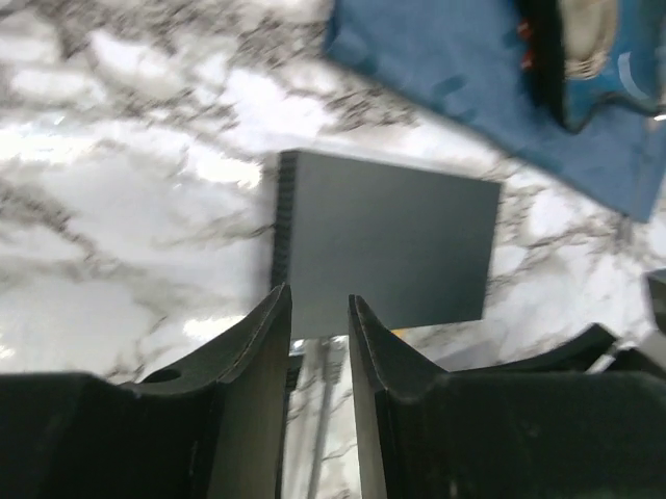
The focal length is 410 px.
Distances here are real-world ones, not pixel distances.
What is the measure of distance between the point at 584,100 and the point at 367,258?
0.704ft

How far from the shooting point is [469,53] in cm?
26.4

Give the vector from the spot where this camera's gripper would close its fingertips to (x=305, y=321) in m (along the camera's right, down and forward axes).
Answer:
(-0.010, 0.017, 0.068)

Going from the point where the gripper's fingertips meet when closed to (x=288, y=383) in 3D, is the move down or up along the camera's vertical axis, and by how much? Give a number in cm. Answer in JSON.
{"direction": "down", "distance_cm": 5.4}

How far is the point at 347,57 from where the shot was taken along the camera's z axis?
0.21 meters

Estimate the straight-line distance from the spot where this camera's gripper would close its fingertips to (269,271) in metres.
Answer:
0.09

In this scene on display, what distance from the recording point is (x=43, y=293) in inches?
6.92

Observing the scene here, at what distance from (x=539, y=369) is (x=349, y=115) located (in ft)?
0.69

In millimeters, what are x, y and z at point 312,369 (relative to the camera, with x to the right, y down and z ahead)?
(-14, 72, 255)

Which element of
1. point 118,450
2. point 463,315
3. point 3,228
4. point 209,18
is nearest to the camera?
point 118,450

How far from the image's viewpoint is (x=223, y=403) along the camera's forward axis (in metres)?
0.06

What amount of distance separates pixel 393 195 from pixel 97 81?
15.4 cm

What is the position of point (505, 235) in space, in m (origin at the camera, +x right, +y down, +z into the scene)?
(0.138, -0.016, 0.332)

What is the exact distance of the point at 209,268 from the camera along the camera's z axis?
21.2 cm

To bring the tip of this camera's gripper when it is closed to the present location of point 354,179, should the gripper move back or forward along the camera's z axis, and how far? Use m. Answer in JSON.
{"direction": "forward", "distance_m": 0.069}

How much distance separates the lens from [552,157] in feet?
1.05

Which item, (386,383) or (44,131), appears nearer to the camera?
(386,383)

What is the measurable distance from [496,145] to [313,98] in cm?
15.6

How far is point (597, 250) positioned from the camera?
41.3 cm

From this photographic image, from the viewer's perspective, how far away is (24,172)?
16.6cm

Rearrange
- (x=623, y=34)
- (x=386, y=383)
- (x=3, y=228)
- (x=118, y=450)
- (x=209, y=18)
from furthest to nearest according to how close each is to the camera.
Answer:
(x=623, y=34) > (x=209, y=18) > (x=3, y=228) > (x=386, y=383) > (x=118, y=450)

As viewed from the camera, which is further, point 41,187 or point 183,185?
point 183,185

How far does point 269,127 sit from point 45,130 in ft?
0.33

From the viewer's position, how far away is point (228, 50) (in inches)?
7.84

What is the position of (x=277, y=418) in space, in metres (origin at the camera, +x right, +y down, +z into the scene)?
(-0.016, 0.046, 0.115)

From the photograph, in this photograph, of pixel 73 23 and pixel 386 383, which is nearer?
pixel 386 383

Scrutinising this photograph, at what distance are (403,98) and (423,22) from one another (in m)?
0.04
